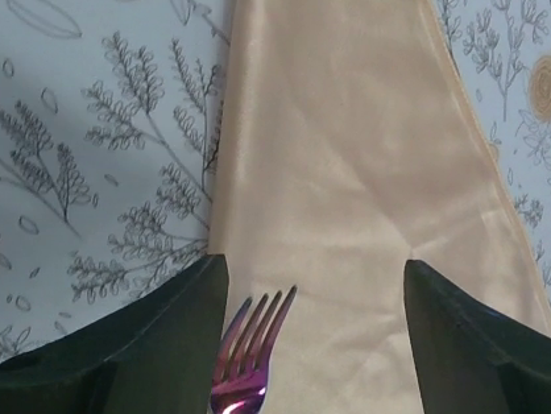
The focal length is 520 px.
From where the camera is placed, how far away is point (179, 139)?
179mm

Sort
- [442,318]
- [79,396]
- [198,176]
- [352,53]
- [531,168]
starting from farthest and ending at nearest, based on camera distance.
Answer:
[531,168]
[352,53]
[198,176]
[442,318]
[79,396]

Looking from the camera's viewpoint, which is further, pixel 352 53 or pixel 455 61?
pixel 455 61

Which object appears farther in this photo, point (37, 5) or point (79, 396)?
point (37, 5)

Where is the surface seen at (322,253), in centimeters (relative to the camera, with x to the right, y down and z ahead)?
(2.0, 2.0, 22.1)

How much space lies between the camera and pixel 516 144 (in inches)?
11.49

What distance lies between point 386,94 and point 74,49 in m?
0.130

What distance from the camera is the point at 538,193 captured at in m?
0.313

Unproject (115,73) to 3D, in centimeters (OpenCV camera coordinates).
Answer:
(-4.9, -4.2, 16.5)

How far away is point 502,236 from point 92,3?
9.57 inches

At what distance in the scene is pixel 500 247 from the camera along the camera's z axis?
29.2 cm

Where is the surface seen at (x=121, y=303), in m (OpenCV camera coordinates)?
(-0.051, 0.032, 0.176)

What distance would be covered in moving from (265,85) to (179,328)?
0.114 meters

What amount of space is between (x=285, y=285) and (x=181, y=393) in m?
0.109

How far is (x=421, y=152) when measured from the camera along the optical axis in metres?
0.246

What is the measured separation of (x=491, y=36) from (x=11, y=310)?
25.1 centimetres

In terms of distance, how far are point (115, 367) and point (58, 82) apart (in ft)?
0.357

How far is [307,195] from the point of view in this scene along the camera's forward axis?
21.2cm

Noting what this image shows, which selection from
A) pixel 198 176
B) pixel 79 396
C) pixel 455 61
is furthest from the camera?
pixel 455 61

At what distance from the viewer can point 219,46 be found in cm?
18.2

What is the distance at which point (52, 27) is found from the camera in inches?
6.04

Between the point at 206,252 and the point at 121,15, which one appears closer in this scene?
the point at 121,15

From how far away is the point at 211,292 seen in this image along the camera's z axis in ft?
0.433
